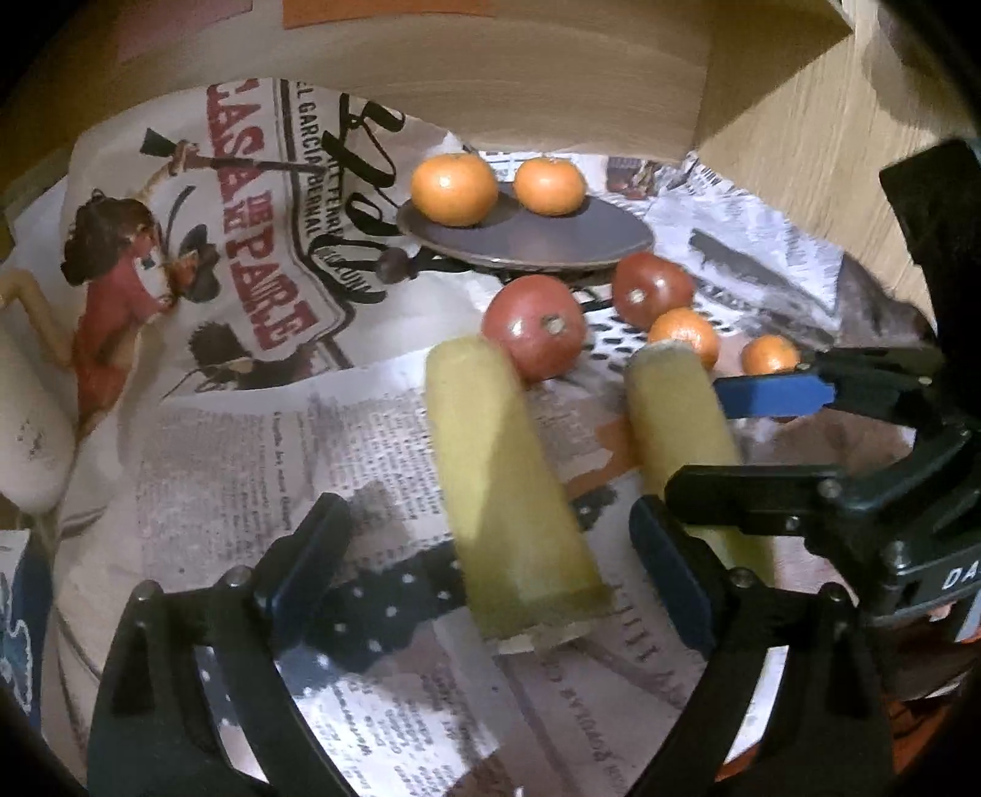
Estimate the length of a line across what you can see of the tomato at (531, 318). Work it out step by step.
Physical size ≈ 4.5 cm
Edges: (504, 287), (573, 365)
Size in pixels = √((573 - 504)² + (365 - 287)²) = 104 px
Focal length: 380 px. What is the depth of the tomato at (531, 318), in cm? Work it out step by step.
Depth = focal length · physical size / size in pixels = 380 · 4.5 / 104 = 16.4 cm
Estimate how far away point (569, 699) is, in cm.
8.0
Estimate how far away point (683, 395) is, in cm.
12.7
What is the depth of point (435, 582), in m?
0.103
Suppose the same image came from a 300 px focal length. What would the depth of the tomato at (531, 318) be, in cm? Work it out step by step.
Depth = focal length · physical size / size in pixels = 300 · 4.5 / 104 = 13.0 cm
